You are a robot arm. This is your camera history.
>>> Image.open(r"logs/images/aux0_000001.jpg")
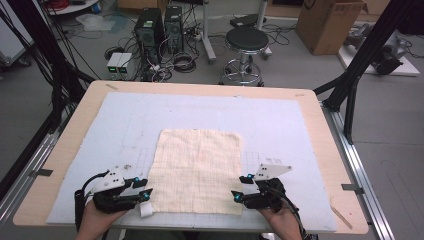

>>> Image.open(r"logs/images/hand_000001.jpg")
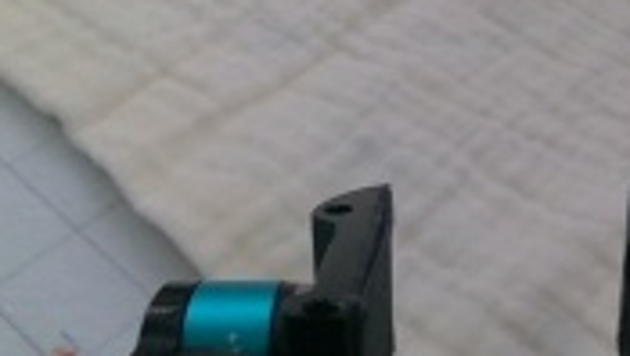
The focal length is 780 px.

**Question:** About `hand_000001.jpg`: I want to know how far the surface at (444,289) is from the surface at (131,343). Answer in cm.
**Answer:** 5.8

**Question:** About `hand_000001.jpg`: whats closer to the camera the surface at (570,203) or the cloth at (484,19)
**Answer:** surface at (570,203)

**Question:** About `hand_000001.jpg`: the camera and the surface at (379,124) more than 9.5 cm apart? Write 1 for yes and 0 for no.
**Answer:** 1

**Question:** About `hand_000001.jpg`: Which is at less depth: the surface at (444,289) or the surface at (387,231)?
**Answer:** surface at (387,231)

